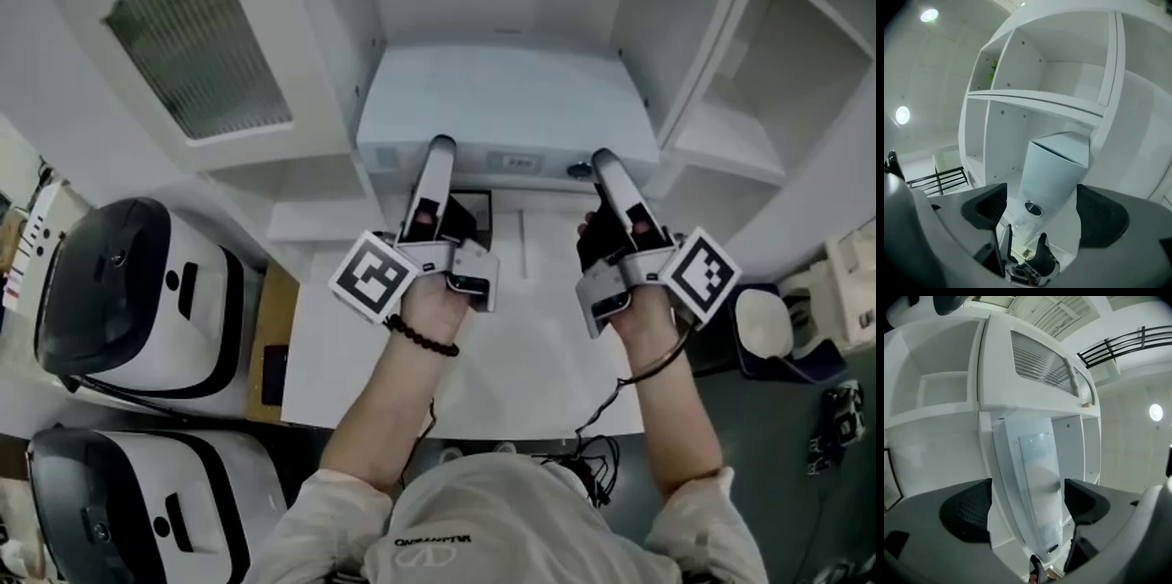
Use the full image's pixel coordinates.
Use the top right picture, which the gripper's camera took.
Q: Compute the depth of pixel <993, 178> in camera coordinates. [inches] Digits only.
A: 16.4
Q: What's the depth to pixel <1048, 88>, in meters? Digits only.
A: 0.355
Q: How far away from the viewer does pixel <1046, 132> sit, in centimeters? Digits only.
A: 40.0
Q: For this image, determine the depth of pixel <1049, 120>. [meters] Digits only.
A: 0.379
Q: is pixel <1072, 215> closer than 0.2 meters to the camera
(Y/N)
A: N
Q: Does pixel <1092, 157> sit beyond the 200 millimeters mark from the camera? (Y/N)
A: N
